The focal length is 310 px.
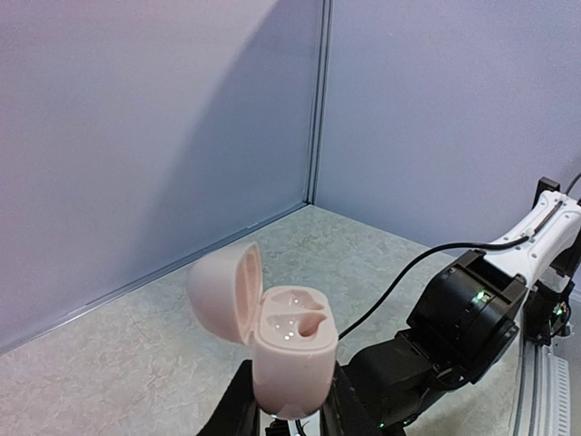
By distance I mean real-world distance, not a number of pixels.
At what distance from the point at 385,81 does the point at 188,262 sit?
28.35 inches

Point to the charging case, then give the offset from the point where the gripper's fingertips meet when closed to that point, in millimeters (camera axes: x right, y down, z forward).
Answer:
[289,349], offset (0, -24, -32)

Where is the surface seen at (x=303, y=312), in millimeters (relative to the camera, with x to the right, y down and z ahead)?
(4, 24, 72)

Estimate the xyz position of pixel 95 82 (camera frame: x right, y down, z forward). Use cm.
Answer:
(-32.2, -22.0, 41.8)

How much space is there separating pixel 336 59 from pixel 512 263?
0.845 meters

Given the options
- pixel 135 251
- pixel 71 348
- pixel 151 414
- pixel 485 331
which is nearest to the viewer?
pixel 485 331

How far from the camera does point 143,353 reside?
1.399 feet

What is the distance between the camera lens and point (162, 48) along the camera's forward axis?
495 mm

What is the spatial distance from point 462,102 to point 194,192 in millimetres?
714

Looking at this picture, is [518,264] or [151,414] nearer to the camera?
[518,264]

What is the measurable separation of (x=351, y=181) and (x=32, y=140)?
33.98 inches

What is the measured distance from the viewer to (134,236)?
0.581 m

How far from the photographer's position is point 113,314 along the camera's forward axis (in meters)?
0.493

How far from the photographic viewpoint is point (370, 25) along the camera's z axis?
0.771 meters

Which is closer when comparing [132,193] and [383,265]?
[132,193]

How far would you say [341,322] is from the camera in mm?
538

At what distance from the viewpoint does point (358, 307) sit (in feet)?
1.893

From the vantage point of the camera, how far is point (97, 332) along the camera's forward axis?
445 mm
